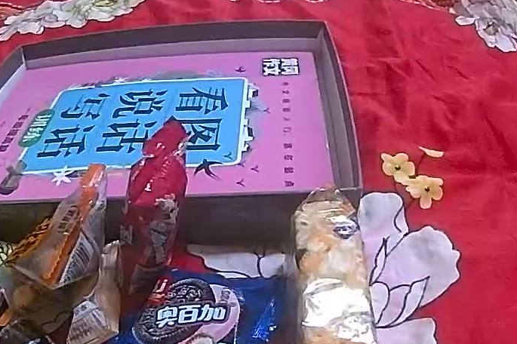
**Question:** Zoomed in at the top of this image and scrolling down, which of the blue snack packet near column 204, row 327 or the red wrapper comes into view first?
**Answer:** the red wrapper

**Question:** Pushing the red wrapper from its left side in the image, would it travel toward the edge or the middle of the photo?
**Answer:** the middle

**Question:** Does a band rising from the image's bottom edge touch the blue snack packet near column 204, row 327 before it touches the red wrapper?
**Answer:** yes

